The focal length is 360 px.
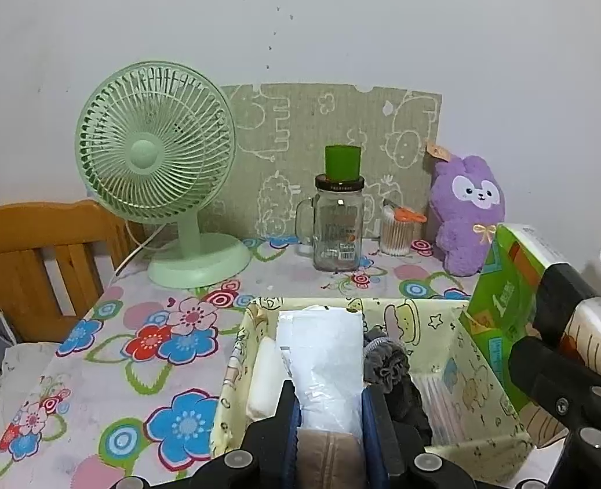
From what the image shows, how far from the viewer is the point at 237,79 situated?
56.4 cm

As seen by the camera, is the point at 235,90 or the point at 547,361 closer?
the point at 547,361

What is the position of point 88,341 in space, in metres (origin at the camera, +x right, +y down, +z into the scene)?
(-0.278, 0.114, 0.391)

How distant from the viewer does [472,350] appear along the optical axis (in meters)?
0.26

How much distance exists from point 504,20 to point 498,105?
0.18 m

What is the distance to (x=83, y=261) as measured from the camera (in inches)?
26.11

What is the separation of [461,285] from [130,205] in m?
0.48

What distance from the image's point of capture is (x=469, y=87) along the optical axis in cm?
55.0

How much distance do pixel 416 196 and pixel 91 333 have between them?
58.4 cm

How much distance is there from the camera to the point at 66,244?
647mm

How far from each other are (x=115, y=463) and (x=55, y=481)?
0.07 m

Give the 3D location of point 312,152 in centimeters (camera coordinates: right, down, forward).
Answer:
(2.0, -16.3, 61.5)

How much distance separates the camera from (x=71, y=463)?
9.00 inches

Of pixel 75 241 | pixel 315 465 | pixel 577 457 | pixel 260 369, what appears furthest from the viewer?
pixel 75 241

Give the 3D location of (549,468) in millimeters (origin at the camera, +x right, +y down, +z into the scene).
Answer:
(215, 186, 206)

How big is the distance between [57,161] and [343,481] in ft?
2.54

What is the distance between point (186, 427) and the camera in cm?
28.0

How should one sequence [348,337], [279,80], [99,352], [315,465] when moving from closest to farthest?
[315,465] < [348,337] < [99,352] < [279,80]

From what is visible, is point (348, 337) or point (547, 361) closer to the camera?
point (547, 361)

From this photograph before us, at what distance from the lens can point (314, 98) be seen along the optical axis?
57.7 cm

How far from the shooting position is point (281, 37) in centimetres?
53.3

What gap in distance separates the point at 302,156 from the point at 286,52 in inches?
7.48

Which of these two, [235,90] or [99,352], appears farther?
[235,90]
